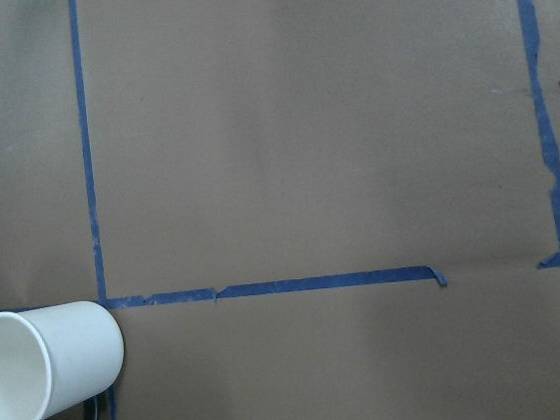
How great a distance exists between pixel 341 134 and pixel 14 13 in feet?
1.297

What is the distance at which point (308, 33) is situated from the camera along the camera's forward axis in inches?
14.34

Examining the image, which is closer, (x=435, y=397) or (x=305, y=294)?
(x=435, y=397)

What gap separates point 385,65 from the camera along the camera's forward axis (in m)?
0.339

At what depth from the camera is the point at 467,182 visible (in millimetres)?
316

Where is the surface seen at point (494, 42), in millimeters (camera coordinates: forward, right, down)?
(310, 147, -115)

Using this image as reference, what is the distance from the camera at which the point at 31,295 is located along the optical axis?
0.484 m

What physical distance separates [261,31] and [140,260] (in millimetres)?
229

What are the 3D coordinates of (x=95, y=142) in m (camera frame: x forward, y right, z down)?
(0.452, -0.178, -0.066)

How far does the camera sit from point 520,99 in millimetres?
303

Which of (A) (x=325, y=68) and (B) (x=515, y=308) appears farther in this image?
(A) (x=325, y=68)

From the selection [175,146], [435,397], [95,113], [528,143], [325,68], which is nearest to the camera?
[528,143]

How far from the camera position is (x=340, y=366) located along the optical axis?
350 mm

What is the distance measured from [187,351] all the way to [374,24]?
1.017 ft

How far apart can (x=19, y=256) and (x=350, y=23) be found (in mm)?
405

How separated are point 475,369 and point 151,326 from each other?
0.273 m

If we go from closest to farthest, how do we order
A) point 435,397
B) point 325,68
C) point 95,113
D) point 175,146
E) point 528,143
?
point 528,143, point 435,397, point 325,68, point 175,146, point 95,113

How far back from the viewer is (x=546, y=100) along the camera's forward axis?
29.7 cm

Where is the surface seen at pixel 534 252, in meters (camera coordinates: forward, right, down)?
(0.298, 0.167, 0.028)

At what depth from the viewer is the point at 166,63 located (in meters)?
0.419

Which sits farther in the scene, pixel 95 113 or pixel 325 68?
pixel 95 113

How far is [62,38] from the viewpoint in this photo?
472mm

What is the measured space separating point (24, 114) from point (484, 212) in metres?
0.458
